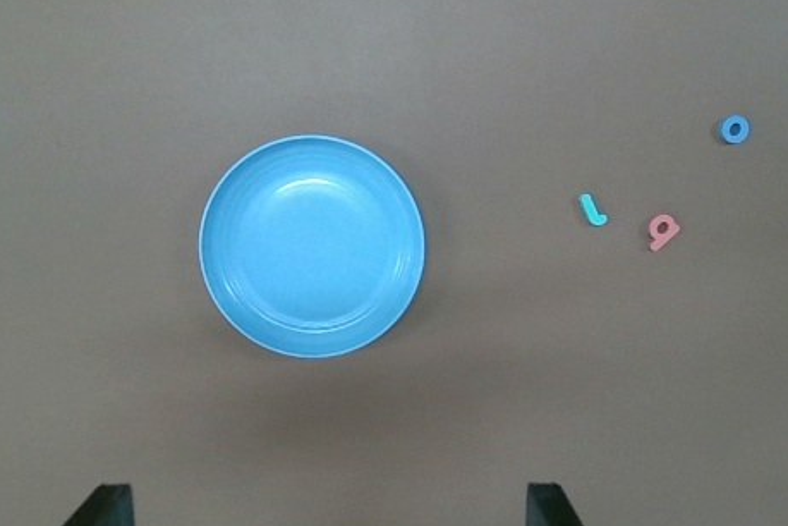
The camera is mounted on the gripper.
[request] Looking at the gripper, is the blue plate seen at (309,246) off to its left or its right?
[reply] Left.
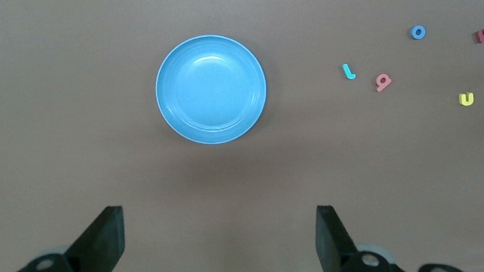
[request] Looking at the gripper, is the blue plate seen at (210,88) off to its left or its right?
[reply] Left.
